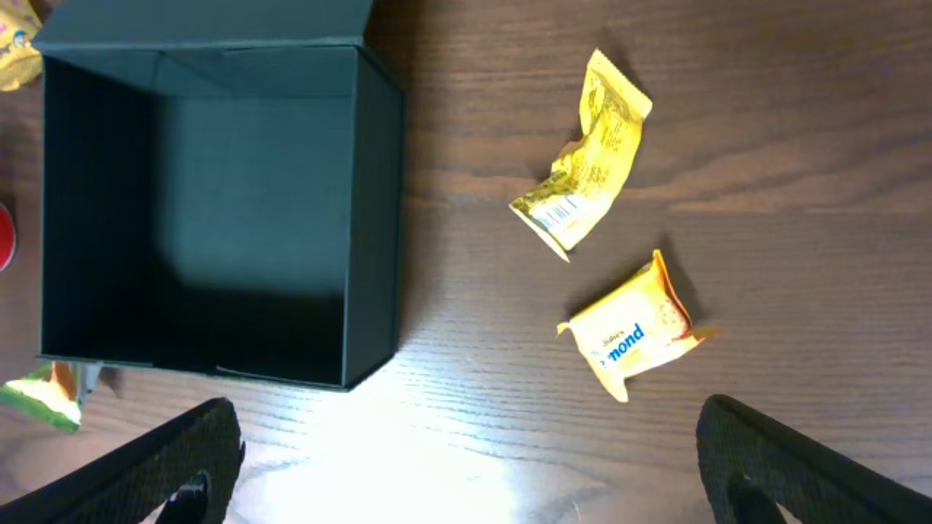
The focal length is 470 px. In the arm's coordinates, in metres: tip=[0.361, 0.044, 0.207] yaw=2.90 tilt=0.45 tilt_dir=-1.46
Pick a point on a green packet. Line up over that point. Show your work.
Green packet: pixel (50, 393)
Going straight down, the gripper lands at: (517, 310)
Error right in the picture ≈ -0.318 m
Error up in the picture ≈ -0.062 m
Picture right, in the arm's axes = (cos(yaw), sin(yaw)) = (cos(2.90), sin(2.90)) = (-0.971, 0.239)
Picture up, in the arm's axes = (-sin(yaw), cos(yaw)) = (-0.239, -0.971)
Move = error right · picture right + error up · picture up = -0.318 · (-0.971, 0.239) + (-0.062) · (-0.239, -0.971) = (0.324, -0.016) m
Target = tip + move = (0.361, 0.044) + (0.324, -0.016) = (0.685, 0.028) m
Length of the move = √(0.324² + (-0.016)²) = 0.324 m
Lined up to begin with (within 0.02 m)? 0.324 ≥ 0.02, so no
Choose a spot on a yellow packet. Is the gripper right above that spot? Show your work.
Yellow packet: pixel (568, 203)
Going straight down, the gripper lands at: (517, 310)
Error right in the picture ≈ 0.030 m
Error up in the picture ≈ 0.065 m
Picture right, in the arm's axes = (cos(yaw), sin(yaw)) = (cos(2.90), sin(2.90)) = (-0.971, 0.239)
Picture up, in the arm's axes = (-sin(yaw), cos(yaw)) = (-0.239, -0.971)
Move = error right · picture right + error up · picture up = 0.030 · (-0.971, 0.239) + 0.065 · (-0.239, -0.971) = (-0.045, -0.056) m
Target = tip + move = (0.361, 0.044) + (-0.045, -0.056) = (0.316, -0.012) m
Length of the move = √((-0.045)² + (-0.056)²) = 0.072 m
Lined up (within 0.02 m)? 0.072 ≥ 0.02, so no
